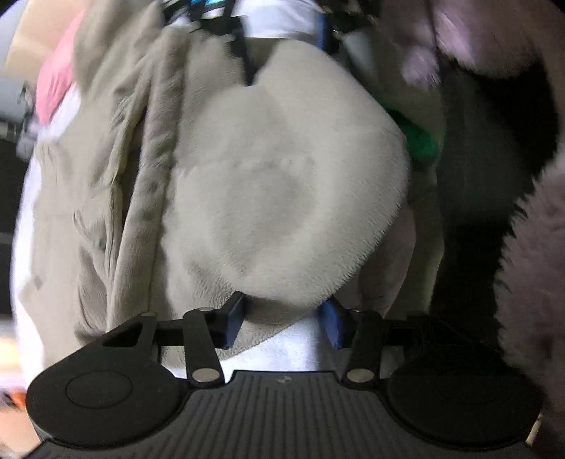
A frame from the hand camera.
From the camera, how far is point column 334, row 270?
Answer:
Somewhere near 5 in.
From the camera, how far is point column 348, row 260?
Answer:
Somewhere near 5 in.
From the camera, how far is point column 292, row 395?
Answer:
Somewhere near 2 in.
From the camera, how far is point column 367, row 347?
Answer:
Somewhere near 3 in.
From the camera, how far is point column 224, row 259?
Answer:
Somewhere near 6 in.
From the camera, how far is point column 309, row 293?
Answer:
Somewhere near 5 in.
